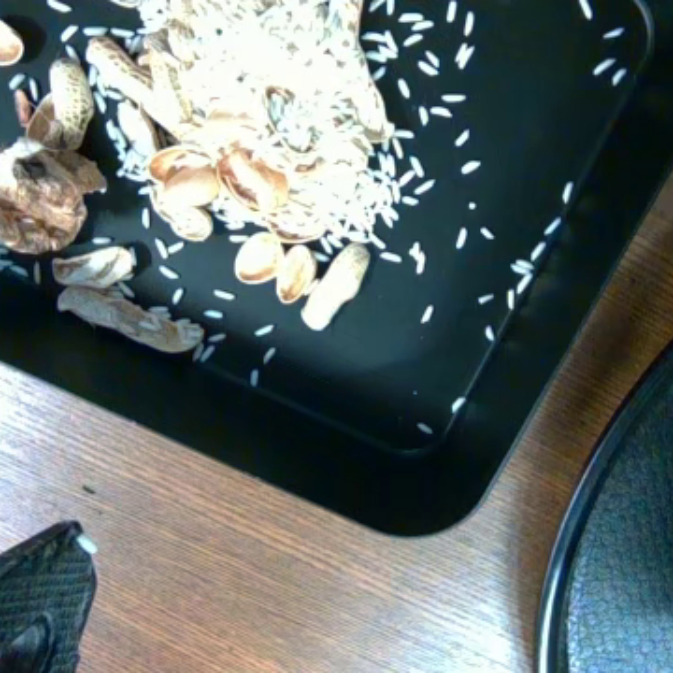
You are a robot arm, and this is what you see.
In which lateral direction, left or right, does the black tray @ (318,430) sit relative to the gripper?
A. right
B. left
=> B. left
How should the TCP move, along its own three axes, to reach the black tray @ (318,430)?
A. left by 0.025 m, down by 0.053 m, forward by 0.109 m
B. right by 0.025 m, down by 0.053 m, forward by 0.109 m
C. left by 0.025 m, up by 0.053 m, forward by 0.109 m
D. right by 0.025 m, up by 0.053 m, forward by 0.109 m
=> A. left by 0.025 m, down by 0.053 m, forward by 0.109 m
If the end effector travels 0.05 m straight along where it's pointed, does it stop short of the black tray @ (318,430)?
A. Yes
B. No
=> A. Yes
